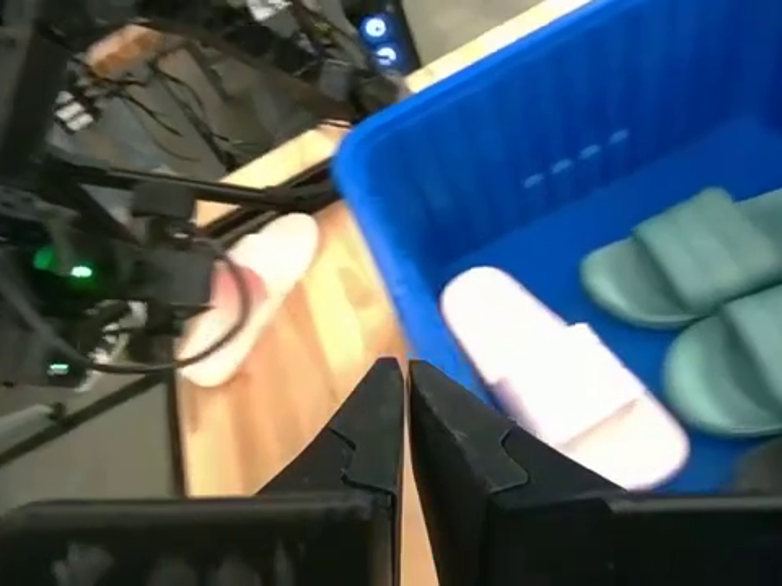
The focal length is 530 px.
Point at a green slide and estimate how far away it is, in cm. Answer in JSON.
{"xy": [719, 246], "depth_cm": 42.4}
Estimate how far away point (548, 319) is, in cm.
47.4
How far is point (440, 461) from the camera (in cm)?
8.3
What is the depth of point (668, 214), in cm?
46.2
